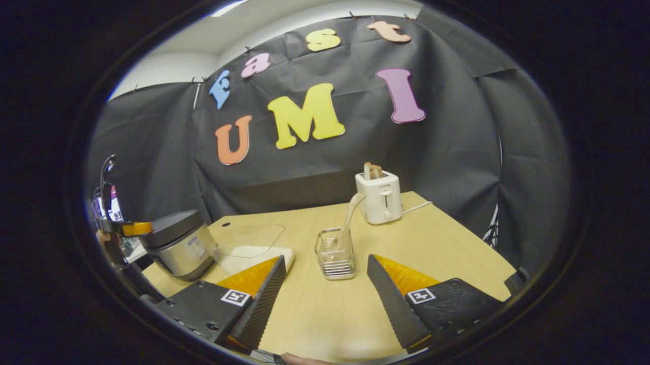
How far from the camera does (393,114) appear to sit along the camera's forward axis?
577 millimetres

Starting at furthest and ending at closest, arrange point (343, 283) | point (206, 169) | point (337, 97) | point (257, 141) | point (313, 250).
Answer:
point (206, 169) > point (257, 141) > point (337, 97) > point (313, 250) > point (343, 283)

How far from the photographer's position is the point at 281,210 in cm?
93.7

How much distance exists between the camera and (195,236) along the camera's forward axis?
35.9 cm

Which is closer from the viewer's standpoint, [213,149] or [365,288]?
[365,288]

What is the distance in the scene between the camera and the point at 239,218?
0.931 m

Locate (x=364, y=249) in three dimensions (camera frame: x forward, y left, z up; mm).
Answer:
(412, -112, -153)

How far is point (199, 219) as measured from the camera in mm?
402

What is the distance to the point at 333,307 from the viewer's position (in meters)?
0.231

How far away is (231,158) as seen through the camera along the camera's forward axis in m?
0.894

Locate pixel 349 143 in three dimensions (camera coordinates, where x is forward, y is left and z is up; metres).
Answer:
(0.688, -0.119, 0.267)

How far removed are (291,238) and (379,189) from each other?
1.137 feet

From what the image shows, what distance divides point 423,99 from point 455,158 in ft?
1.093

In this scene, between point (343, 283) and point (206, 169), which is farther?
point (206, 169)

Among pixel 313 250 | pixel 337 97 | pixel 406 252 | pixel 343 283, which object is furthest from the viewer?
pixel 337 97

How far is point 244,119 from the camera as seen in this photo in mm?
820

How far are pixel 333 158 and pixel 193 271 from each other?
2.416ft

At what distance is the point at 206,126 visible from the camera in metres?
0.892

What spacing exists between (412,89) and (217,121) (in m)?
1.174

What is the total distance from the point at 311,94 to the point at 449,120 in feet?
2.161

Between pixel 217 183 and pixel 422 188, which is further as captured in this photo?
pixel 217 183

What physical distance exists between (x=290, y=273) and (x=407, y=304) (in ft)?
1.152

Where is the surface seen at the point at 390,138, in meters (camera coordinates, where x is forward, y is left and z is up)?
(0.631, -0.289, 0.285)
